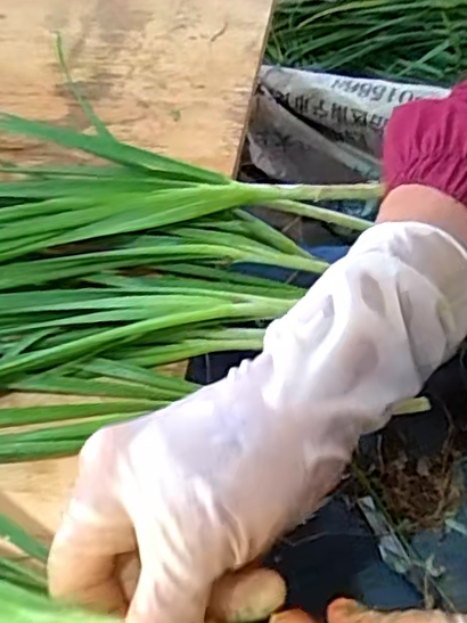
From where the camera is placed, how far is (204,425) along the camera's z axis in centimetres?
21.6

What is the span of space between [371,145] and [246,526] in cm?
53.3

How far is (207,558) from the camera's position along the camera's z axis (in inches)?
8.03

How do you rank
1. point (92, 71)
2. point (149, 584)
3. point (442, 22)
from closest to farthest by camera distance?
point (149, 584)
point (92, 71)
point (442, 22)

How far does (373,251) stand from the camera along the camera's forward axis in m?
0.253

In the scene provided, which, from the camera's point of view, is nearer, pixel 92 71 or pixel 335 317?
pixel 335 317

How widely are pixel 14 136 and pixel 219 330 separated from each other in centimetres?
20.7

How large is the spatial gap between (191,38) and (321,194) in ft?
0.669

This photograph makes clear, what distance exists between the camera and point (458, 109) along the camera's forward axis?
0.893 feet

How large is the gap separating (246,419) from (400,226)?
99 mm

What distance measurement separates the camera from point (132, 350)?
327 mm

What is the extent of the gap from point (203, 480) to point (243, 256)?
162 millimetres

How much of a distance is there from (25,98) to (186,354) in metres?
0.238

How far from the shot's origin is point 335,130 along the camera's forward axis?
2.197 ft

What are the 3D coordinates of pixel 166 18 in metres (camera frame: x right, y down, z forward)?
(-0.050, -0.218, 0.495)

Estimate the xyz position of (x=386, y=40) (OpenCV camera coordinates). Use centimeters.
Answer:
(18.9, -33.4, 81.1)

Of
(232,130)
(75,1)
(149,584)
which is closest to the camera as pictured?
(149,584)

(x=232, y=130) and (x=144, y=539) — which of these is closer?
(x=144, y=539)

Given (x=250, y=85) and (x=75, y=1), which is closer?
(x=250, y=85)

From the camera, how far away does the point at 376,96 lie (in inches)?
25.21

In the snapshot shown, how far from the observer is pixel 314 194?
355 mm

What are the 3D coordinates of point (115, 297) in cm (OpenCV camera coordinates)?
(-5.5, -0.7, 32.5)

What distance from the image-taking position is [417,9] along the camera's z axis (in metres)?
0.809
